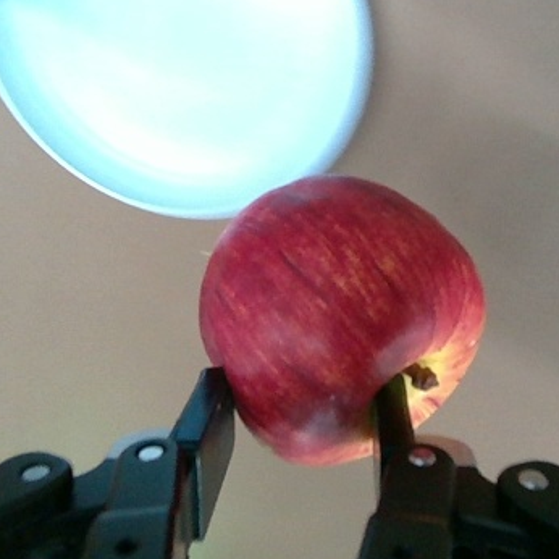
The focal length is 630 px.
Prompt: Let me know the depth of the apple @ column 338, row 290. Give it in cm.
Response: Approximately 13.6 centimeters.

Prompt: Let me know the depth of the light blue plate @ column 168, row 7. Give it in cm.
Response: Approximately 31.6 centimeters.

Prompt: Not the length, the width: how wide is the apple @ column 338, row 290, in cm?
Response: Looks like 6.6 centimeters.

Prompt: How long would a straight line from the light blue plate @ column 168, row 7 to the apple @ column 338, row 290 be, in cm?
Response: Around 23.1 centimeters.

